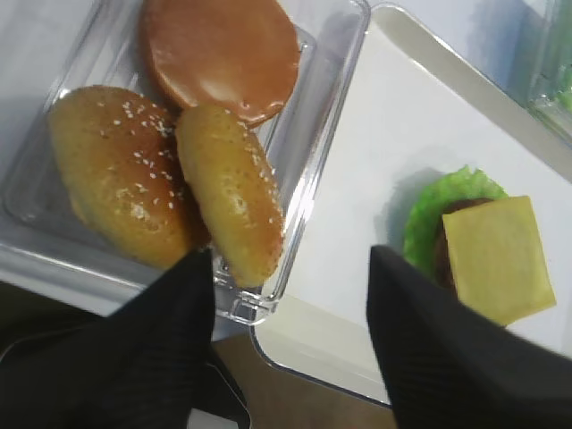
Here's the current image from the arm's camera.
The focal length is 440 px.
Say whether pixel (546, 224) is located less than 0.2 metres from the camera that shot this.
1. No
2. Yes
1

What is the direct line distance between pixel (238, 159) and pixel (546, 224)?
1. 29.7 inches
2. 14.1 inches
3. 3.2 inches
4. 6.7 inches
2

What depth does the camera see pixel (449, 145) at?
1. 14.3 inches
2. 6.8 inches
1

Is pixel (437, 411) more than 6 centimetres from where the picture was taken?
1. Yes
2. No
1

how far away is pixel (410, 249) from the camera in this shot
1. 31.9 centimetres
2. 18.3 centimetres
1

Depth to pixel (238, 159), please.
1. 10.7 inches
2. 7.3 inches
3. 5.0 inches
2

